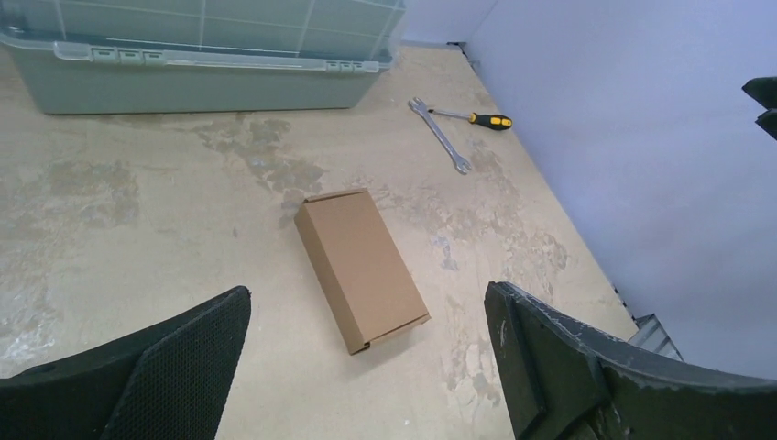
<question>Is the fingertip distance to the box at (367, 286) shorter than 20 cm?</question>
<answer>No</answer>
